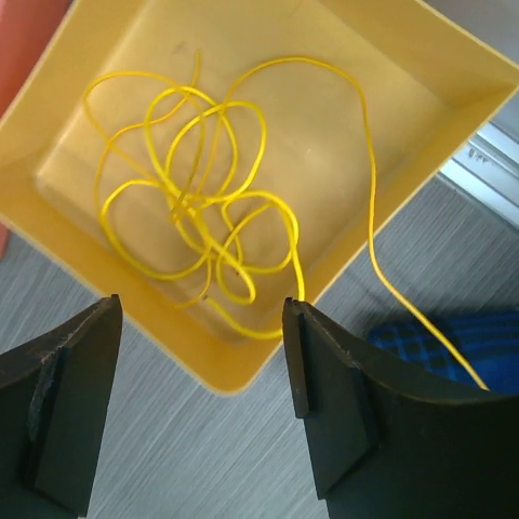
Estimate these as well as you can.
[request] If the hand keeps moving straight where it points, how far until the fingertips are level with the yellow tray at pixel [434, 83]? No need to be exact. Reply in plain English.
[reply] I'd say 5 inches.
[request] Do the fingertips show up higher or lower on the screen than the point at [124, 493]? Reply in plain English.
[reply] The fingertips are higher in the picture.
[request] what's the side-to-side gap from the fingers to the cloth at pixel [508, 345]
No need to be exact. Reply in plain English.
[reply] Roughly 6 inches to the right.
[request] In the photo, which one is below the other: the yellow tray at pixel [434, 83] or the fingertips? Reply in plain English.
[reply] The fingertips appear below the yellow tray at pixel [434, 83] in the photo.
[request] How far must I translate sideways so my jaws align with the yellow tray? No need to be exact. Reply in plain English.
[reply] 5 inches to the right, approximately.
